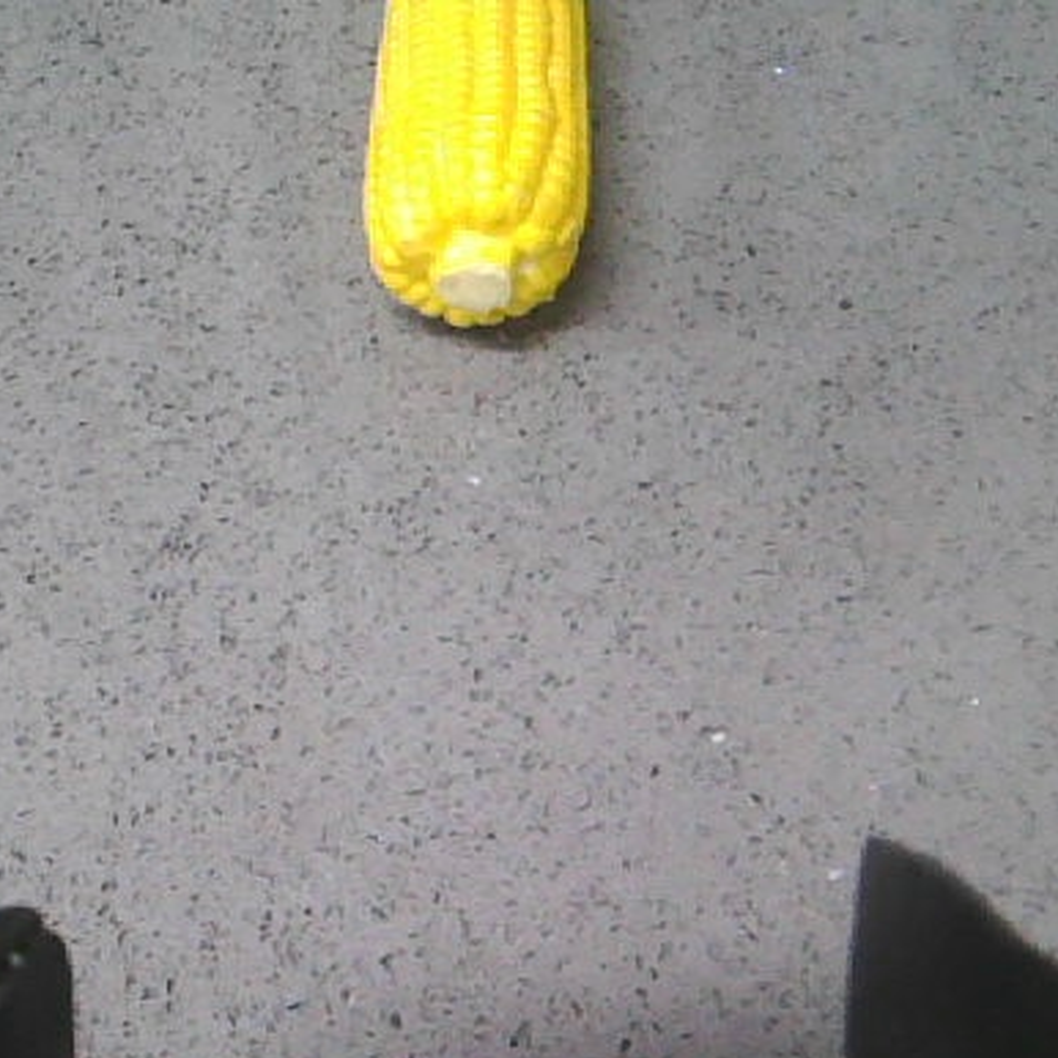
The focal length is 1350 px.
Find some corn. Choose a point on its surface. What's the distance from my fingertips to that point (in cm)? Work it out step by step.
Where the fingertips would meet: pixel (478, 996), depth ≈ 11.7 cm
Corn: pixel (481, 143), depth ≈ 29.0 cm
Ahead = object depth - fingertip depth = 29.0 - 11.7 = 17.3 cm
Right of the fingertips ≈ 0.5 cm
Down from the fingertips ≈ -13.5 cm
Straight-line distance = sqrt(ahead^2 + right^2 + down^2) = sqrt(17.3^2 + 0.5^2 + (-13.5)^2) = 21.9 cm
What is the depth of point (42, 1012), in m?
0.107
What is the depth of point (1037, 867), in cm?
26.0
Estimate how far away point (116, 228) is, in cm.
33.7
